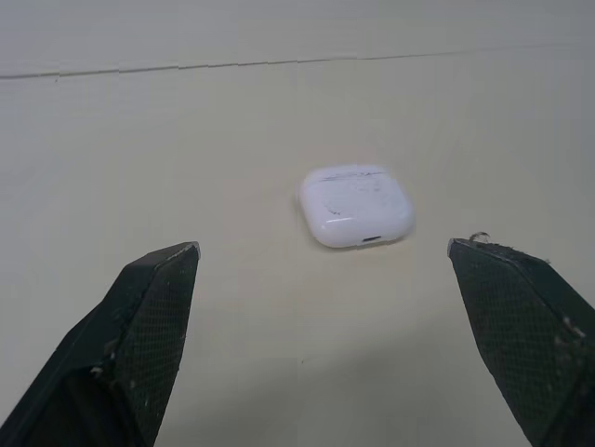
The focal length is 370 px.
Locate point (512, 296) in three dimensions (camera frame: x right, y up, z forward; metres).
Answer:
(0.043, -0.014, 0.072)

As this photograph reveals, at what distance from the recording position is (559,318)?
0.061 meters

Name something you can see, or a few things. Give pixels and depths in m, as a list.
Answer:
- case [357, 207]: 0.158 m

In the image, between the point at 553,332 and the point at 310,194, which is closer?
the point at 553,332

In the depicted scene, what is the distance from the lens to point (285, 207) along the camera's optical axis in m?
0.181

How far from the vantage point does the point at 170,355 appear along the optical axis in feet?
0.251

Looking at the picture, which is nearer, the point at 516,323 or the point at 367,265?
the point at 516,323

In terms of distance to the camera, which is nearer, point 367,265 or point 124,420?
point 124,420

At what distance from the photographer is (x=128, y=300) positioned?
0.066m

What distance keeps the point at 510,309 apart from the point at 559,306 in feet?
0.036

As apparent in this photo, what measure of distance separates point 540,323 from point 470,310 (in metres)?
0.026

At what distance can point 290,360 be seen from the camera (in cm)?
11.8

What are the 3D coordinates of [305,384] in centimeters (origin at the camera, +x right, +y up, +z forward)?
(0.2, -4.8, 11.1)

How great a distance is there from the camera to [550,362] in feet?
0.205

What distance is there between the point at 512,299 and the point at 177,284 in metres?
0.071

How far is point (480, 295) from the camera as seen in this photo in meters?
0.085

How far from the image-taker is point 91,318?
0.063 metres

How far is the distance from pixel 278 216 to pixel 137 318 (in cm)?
11.6
